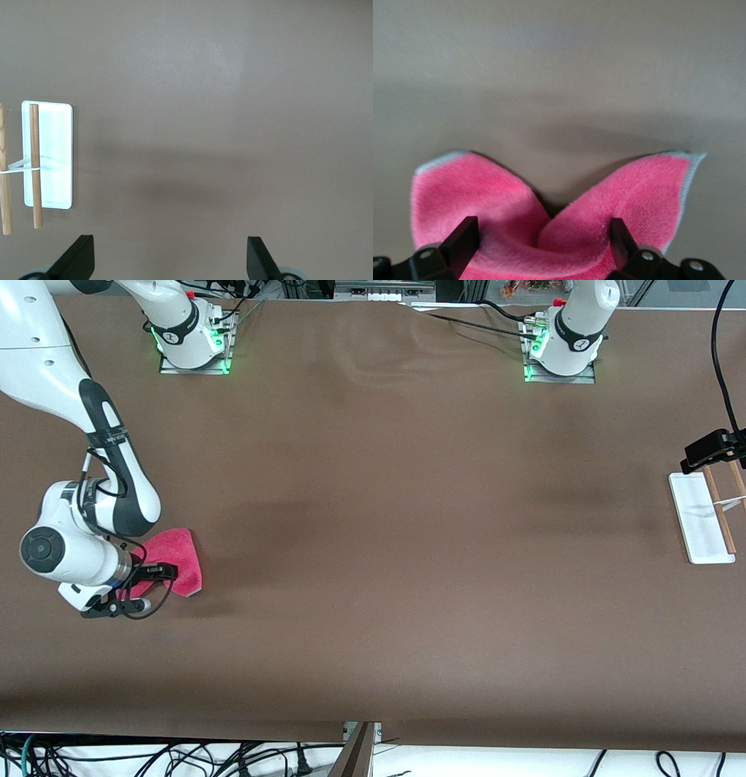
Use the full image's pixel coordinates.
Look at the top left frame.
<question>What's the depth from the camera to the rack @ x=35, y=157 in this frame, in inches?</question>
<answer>18.6 in.</answer>
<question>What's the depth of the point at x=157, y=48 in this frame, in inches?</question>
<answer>21.3 in.</answer>
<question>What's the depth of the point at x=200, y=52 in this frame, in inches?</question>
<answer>21.4 in.</answer>
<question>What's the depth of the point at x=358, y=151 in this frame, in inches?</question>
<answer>22.7 in.</answer>
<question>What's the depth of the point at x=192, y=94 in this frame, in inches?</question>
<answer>21.9 in.</answer>
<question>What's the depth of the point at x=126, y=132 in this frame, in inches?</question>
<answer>22.4 in.</answer>
